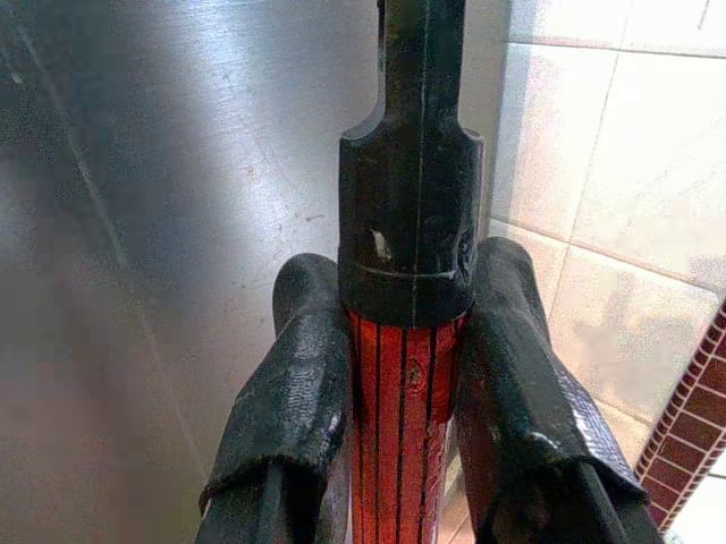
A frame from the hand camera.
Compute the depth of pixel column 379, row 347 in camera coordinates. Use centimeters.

7.7 centimeters from the camera.

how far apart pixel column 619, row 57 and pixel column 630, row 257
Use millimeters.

Best guess: 229 millimeters.

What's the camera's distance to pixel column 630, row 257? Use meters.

0.560 meters from the camera.

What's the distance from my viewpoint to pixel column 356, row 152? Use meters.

0.068 meters or so.

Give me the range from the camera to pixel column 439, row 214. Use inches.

Approximately 2.7 inches.

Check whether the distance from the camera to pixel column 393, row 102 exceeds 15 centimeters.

no

